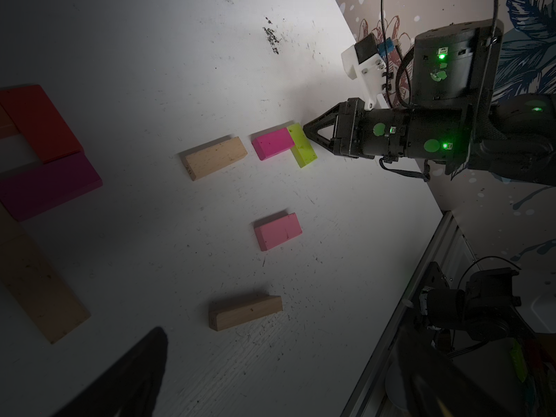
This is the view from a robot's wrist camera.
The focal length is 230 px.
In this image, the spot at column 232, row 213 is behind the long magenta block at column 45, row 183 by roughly 3.8 inches.
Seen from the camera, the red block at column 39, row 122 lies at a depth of 7.6 inches.
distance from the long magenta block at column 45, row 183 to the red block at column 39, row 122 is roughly 1.9 inches
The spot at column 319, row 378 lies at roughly 11.6 inches from the camera.
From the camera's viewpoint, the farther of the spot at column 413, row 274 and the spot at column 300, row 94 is the spot at column 413, row 274.
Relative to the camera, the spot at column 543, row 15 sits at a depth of 14.9 inches.
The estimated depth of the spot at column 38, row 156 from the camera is 7.8 inches.
